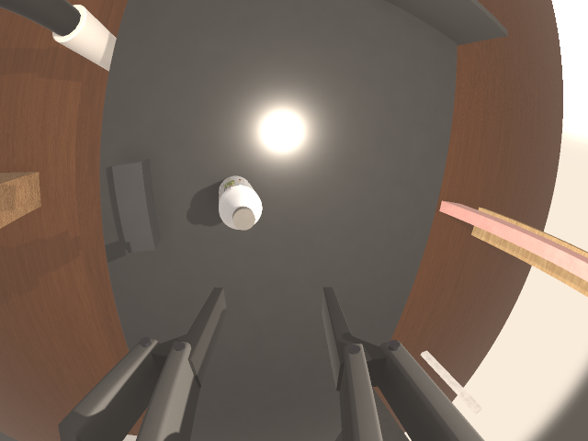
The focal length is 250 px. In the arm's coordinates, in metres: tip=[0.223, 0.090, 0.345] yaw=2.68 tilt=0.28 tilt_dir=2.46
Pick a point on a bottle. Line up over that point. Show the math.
Bottle: at (239, 202)
Spot straight below the gripper: (236, 196)
Error right in the image ≈ 0.002 m
Error up in the image ≈ -0.007 m
Image right, in the arm's axes = (cos(yaw), sin(yaw)) = (cos(2.68), sin(2.68)) = (-0.895, 0.445)
Image up, in the arm's axes = (-sin(yaw), cos(yaw)) = (-0.445, -0.895)
Move = error right × image right + error up × image up = 0.002 × (-0.895, 0.445) + (-0.007) × (-0.445, -0.895) = (0.001, 0.007) m
Goal = tip + move = (0.223, 0.090) + (0.001, 0.007) = (0.224, 0.097) m
Distance to move = √(0.001² + 0.007²) = 0.007 m
Already lined up (within 0.02 m)? 0.007 < 0.02, so yes
